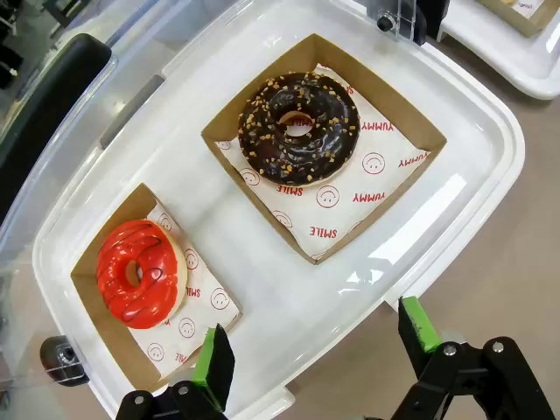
[request] The point at (99, 255) — depth?
[reply] 247 millimetres
[request] The point at (462, 118) — depth?
[reply] 230 millimetres
[request] The point at (235, 81) — depth?
[reply] 273 millimetres
[request] The point at (297, 39) — depth?
[reply] 271 millimetres
[request] The point at (389, 247) — depth?
[reply] 226 millimetres
[request] The point at (153, 234) — depth?
[reply] 236 millimetres
